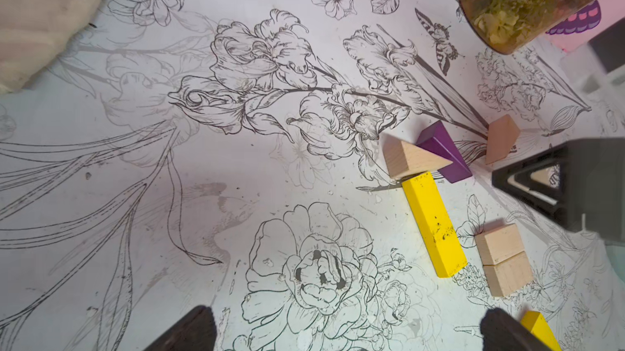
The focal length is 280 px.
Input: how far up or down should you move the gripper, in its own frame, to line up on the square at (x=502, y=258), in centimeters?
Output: 12.2 centimeters down
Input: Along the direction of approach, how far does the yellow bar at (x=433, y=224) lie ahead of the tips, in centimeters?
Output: 14.4 centimeters
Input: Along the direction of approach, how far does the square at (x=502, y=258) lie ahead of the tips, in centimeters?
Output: 15.5 centimeters
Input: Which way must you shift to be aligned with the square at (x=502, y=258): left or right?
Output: Right
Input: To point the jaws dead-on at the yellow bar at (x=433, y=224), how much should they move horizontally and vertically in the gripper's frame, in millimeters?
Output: 78 millimeters right and 73 millimeters down
